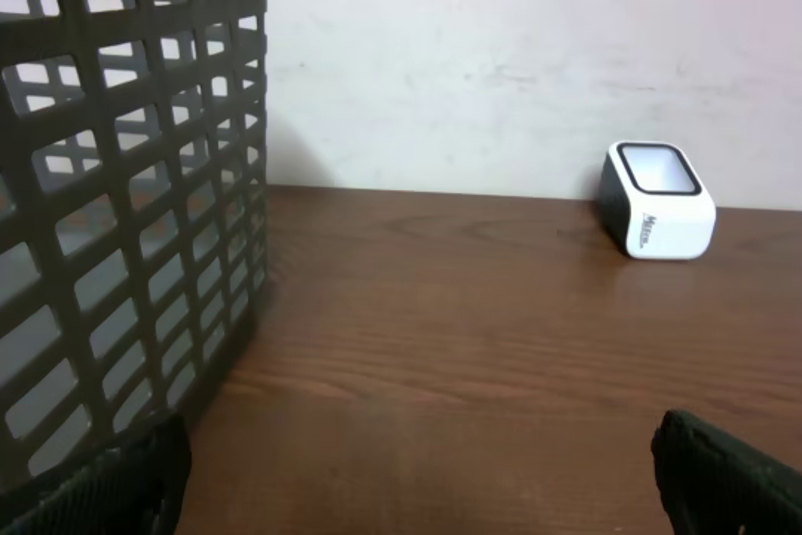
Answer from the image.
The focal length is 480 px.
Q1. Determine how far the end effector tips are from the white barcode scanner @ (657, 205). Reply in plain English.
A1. Straight-line range from the fingertips to the white barcode scanner @ (657, 205): 44 centimeters.

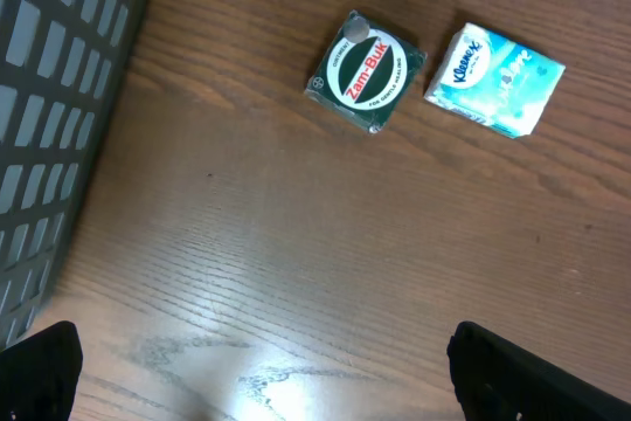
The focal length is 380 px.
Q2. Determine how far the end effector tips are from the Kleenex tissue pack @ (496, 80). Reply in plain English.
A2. Straight-line range from the fingertips to the Kleenex tissue pack @ (496, 80): 26 centimeters.

